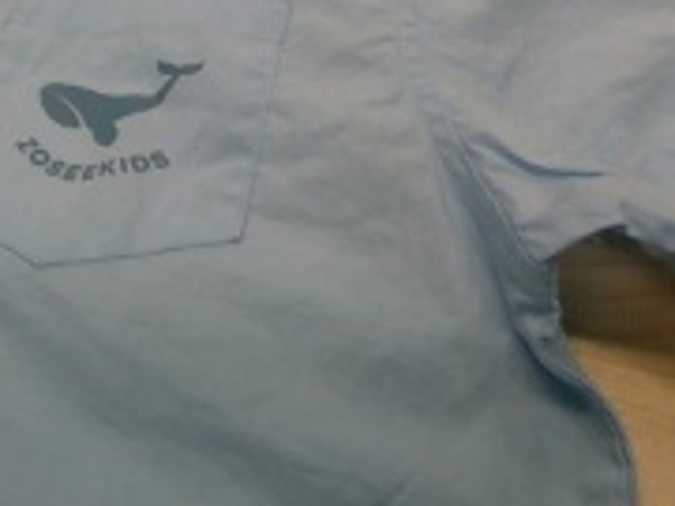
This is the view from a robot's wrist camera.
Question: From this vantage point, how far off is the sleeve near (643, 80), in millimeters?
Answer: I'd estimate 228 mm.

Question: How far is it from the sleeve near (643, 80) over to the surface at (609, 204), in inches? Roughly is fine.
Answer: 3 in or so.

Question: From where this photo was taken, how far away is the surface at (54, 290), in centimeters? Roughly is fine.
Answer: It's 19 cm away.

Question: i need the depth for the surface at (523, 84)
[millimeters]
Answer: Somewhere near 224 mm.

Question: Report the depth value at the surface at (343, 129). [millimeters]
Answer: It's about 211 mm away.

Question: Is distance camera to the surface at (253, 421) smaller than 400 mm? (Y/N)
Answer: Y

